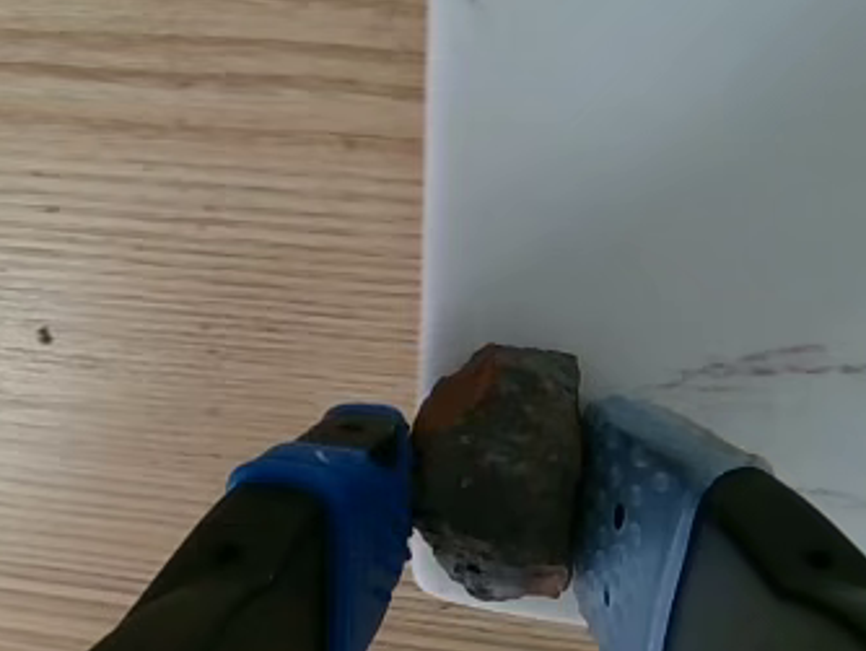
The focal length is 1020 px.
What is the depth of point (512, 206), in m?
0.103
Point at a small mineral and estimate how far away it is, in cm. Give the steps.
Pixel: (496, 455)
Edge pixels: (413, 473), (582, 473)
Size in pixels = 582 - 413 = 169 px
Actual size ~ 2.1 cm
Depth = focal length * actual size / size in pixels = 1020 * 2.1 / 169 = 12.7 cm
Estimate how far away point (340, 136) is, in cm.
11.7
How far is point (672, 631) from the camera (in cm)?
11.3
